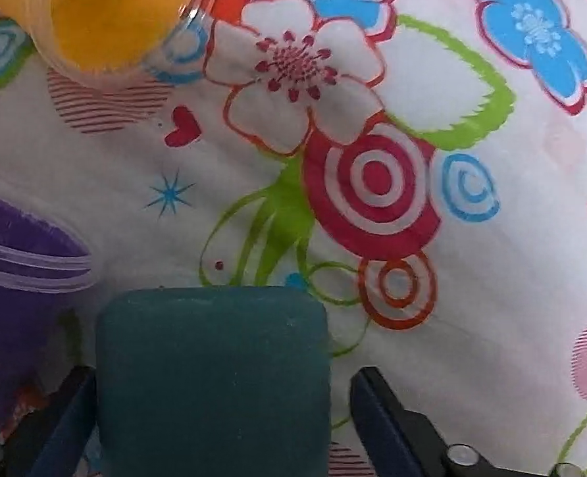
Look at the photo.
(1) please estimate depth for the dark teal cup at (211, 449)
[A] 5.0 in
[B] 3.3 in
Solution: B
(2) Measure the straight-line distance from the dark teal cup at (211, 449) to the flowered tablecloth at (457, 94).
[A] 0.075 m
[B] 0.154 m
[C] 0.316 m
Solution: B
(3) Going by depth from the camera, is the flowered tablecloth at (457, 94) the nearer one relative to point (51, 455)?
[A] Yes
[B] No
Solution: B
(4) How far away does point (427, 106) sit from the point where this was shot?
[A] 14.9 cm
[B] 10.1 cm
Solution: A
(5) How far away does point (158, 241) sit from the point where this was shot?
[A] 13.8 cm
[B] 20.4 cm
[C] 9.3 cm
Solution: A
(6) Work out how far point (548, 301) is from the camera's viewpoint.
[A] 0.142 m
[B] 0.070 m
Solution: A
